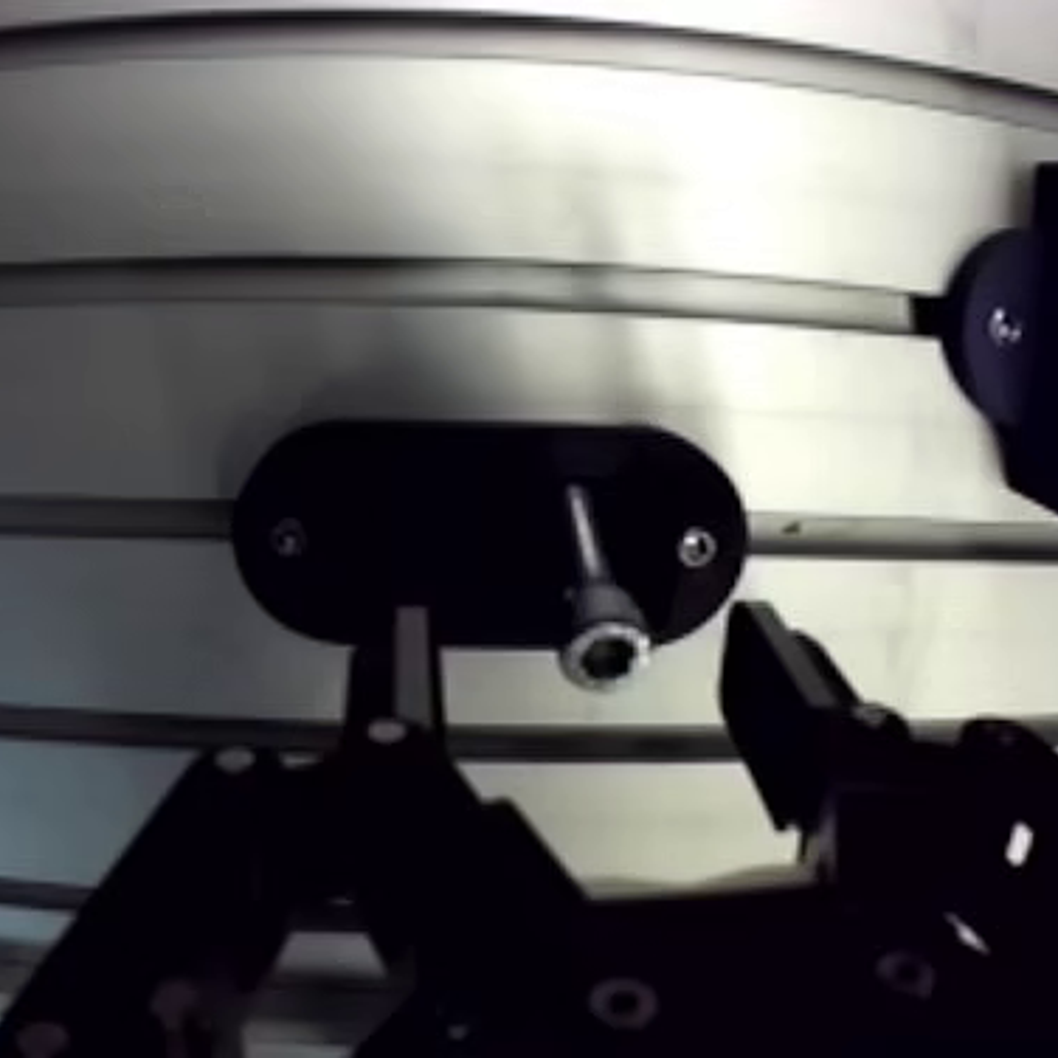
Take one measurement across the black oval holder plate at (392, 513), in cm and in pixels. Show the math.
Actual span ≈ 10.3 cm
Edges: (232, 531), (746, 540)
Span in the image = √((746 − 232)² + (540 − 531)²) = 514 px
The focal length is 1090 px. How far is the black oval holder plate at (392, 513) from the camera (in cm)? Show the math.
Distance from the camera = focal length × actual span ÷ span in the image = 1090 × 10.3 ÷ 514 = 21.8 cm
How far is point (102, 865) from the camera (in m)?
0.248
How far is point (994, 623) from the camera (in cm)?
22.8
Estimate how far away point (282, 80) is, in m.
0.197
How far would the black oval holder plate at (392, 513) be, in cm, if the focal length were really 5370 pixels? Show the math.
Distance from the camera = focal length × actual span ÷ span in the image = 5370 × 10.3 ÷ 514 = 107.6 cm
